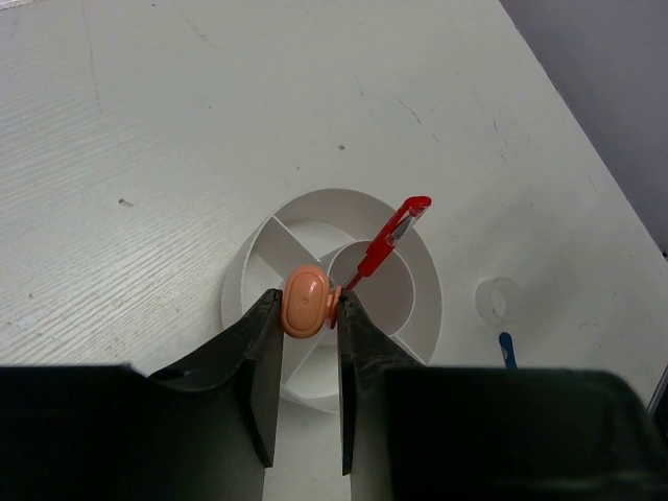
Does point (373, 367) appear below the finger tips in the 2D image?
yes
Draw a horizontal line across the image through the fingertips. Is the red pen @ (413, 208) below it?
no
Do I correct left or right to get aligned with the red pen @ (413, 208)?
right
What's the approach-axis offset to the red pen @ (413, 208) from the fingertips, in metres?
0.081 metres
